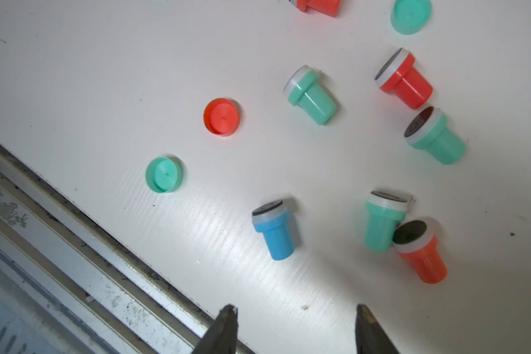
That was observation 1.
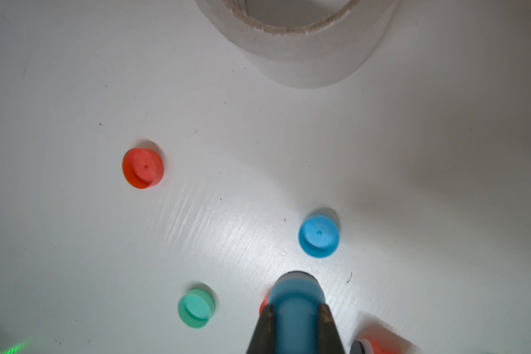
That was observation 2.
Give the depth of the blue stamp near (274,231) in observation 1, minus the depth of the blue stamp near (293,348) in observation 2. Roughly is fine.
0.09 m
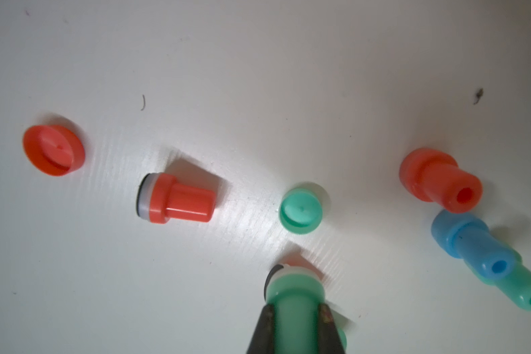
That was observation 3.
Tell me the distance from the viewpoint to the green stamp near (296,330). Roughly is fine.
0.08 m
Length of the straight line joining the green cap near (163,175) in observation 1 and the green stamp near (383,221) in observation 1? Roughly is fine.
0.17 m
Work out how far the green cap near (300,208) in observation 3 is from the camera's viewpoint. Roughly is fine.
0.14 m
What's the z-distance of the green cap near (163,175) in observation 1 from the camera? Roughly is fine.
0.19 m
